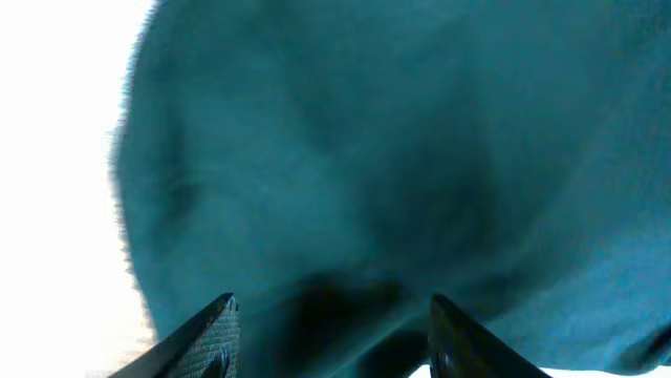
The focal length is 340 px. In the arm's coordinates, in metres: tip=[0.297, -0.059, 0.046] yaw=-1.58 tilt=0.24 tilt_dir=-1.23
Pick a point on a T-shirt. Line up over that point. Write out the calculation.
T-shirt: pixel (388, 151)
Going straight down, the gripper lands at: (304, 218)
Offset right in the picture ~ 0.037 m
Offset up in the picture ~ 0.028 m
Picture right, in the arm's axes = (cos(yaw), sin(yaw)) = (cos(-1.58), sin(-1.58)) = (-0.009, -1.000)
Picture up, in the arm's axes = (-sin(yaw), cos(yaw)) = (1.000, -0.009)
Move = offset right * picture right + offset up * picture up = 0.037 * (-0.009, -1.000) + 0.028 * (1.000, -0.009) = (0.028, -0.037) m
New position = tip + move = (0.297, -0.059) + (0.028, -0.037) = (0.325, -0.096) m
Length of the move = sqrt(0.028**2 + (-0.037)**2) = 0.046 m
Already lined up (within 0.02 m)? 0.046 >= 0.02, so no
